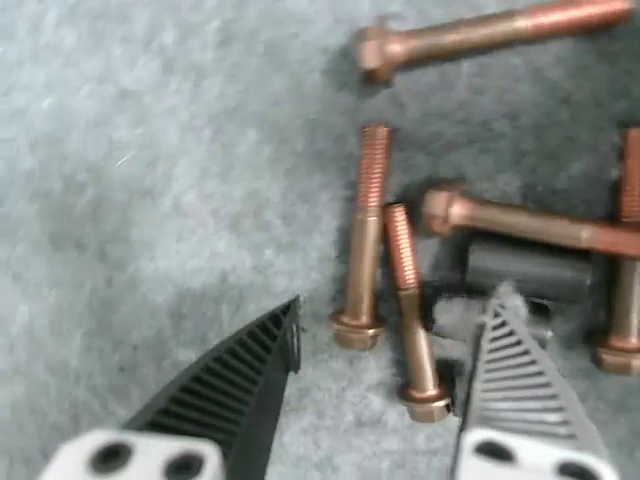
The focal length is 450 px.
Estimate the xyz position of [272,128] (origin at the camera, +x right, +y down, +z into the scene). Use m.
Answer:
(-0.016, -0.038, 0.152)

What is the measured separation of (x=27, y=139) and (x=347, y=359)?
14.6cm

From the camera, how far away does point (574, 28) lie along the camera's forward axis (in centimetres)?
12.7

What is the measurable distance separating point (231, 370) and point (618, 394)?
0.433 feet

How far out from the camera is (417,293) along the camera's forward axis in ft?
0.488

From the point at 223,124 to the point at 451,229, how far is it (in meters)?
0.084

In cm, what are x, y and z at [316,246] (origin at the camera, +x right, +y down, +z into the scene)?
(-0.1, 0.2, 15.8)

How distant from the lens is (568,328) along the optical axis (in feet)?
0.490

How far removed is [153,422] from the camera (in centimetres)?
8.4

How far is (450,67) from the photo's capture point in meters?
0.138

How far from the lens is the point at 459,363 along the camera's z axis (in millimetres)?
158

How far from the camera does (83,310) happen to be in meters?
0.183

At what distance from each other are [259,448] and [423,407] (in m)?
0.075

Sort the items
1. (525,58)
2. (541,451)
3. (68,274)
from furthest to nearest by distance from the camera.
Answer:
(68,274) → (525,58) → (541,451)

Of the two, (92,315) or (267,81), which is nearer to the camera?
(267,81)

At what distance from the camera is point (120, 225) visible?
0.171m

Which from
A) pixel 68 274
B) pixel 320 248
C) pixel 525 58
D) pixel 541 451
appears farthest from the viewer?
pixel 68 274

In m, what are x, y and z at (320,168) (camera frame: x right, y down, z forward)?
(0.000, -0.024, 0.152)

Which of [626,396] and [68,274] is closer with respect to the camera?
[626,396]

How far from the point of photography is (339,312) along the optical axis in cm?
15.7

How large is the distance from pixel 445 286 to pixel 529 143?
0.170 ft

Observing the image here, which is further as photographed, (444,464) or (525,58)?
(444,464)
